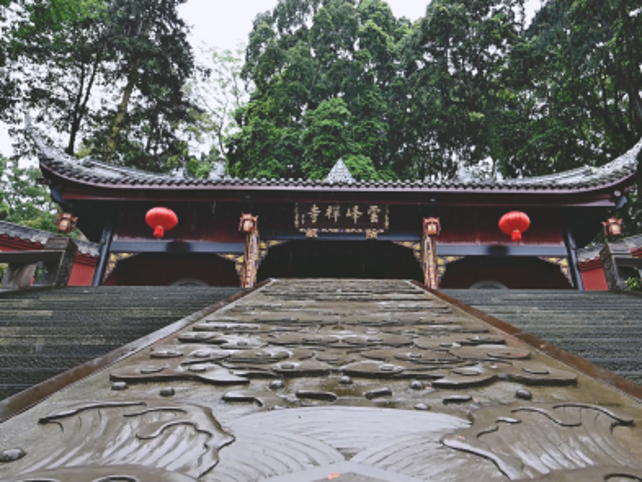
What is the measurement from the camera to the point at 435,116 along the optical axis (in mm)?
17958

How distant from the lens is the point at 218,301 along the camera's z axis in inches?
166

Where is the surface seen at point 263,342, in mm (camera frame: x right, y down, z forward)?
(-315, 582, 2491)

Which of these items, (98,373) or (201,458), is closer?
(201,458)

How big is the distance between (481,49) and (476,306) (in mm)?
17324

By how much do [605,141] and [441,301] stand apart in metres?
18.5

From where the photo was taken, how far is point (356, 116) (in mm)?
18568

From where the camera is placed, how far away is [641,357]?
2.24 m

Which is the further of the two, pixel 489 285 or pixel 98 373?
pixel 489 285

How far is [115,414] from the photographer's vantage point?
1461mm

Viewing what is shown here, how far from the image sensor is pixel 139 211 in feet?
30.0

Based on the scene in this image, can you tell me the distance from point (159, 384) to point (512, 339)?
1938 millimetres

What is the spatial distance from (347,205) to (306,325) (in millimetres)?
5918

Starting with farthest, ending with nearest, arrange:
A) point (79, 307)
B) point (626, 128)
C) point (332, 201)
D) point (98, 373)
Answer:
point (626, 128)
point (332, 201)
point (79, 307)
point (98, 373)

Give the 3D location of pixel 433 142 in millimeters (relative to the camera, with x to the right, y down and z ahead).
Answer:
(5156, -4407, 19109)

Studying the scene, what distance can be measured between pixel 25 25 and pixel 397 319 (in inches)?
612

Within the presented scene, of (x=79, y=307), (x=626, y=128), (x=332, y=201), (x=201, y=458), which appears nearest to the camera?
(x=201, y=458)

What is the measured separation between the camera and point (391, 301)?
4.10 metres

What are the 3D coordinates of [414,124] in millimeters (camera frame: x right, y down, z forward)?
(4138, -5048, 18560)

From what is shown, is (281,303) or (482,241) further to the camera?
(482,241)

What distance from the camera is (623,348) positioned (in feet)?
7.85

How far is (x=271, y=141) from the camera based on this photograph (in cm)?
1790

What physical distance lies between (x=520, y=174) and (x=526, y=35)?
20.0 feet
